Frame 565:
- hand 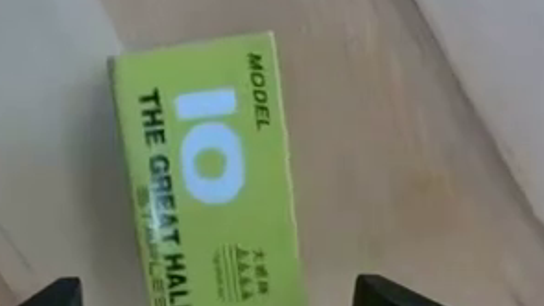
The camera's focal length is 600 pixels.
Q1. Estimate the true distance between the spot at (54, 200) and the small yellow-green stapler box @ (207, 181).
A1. 33mm

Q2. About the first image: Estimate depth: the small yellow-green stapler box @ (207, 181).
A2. 106mm

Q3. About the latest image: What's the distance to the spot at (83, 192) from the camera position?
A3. 114mm

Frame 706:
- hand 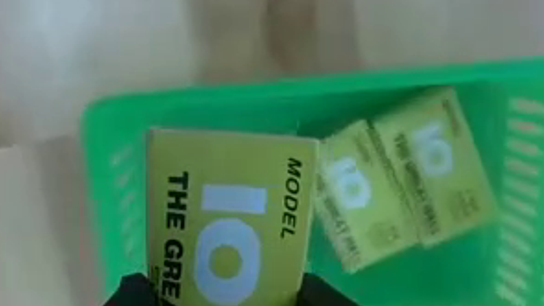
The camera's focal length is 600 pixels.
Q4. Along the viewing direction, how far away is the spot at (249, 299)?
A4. 92mm

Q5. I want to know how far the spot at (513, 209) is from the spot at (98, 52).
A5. 153mm

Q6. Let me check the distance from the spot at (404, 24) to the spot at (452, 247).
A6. 86mm

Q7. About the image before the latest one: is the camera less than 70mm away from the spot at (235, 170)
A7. no

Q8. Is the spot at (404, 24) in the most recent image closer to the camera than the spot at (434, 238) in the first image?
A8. no

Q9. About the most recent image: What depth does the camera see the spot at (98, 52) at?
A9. 205mm

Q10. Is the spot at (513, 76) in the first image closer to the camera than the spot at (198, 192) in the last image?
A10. no

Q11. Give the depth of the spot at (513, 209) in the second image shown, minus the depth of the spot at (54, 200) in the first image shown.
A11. 107mm

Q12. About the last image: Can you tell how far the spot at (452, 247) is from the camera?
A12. 239mm

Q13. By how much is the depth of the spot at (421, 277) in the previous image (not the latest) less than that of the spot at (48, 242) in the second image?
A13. 94mm

